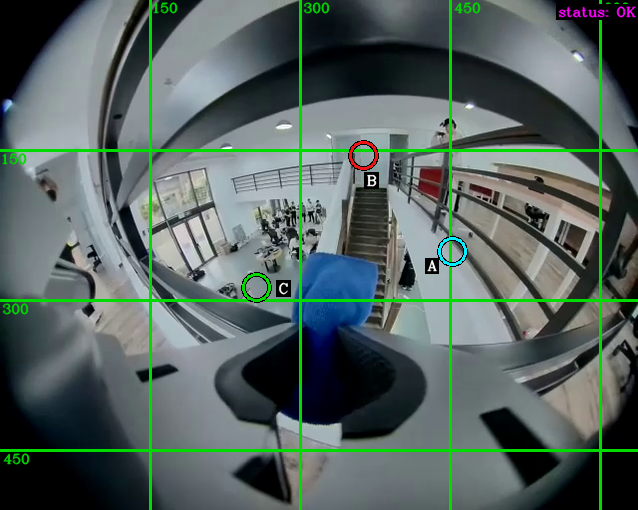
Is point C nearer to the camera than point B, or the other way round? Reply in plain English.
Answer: Point C, by the look of it.
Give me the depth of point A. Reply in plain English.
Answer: Looks like 1.08 m.
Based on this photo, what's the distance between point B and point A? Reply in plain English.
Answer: Just about 6.88 m.
